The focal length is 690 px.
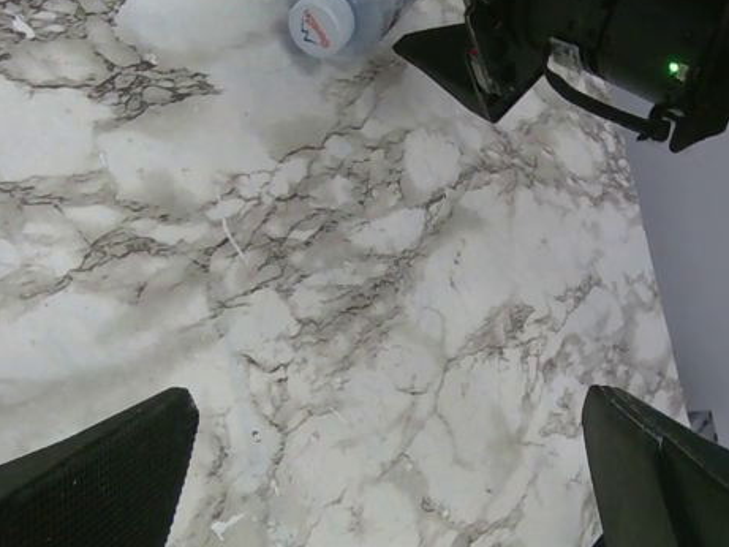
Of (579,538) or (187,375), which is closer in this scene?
(187,375)

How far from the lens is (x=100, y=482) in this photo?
0.11 meters

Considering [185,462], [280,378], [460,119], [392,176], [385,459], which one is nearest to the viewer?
[185,462]

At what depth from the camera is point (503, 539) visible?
1.510 ft

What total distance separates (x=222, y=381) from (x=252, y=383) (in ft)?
0.06

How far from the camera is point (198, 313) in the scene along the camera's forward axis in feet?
1.05

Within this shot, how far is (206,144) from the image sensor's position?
0.34 meters

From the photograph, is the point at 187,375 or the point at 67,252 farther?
the point at 187,375

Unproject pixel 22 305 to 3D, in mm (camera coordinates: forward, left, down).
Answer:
(267, 128, 13)

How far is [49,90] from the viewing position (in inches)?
11.50

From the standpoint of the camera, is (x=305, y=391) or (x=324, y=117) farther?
(x=324, y=117)

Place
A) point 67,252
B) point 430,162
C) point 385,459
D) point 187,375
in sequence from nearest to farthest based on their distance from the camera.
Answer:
point 67,252 → point 187,375 → point 385,459 → point 430,162

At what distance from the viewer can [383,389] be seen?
40.0 centimetres

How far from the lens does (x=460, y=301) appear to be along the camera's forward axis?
0.47 meters

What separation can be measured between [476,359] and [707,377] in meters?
0.46

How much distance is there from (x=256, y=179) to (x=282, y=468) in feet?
0.48

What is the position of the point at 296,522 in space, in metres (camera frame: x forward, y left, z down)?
(0.337, 0.033, 0.124)

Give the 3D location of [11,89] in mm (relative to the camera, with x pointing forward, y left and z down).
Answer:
(281, 136, -71)

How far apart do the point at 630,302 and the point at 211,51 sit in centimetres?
51.2

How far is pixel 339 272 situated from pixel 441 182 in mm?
131

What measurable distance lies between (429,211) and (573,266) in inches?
8.32

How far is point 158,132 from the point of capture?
1.067 feet

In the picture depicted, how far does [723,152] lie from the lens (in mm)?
736
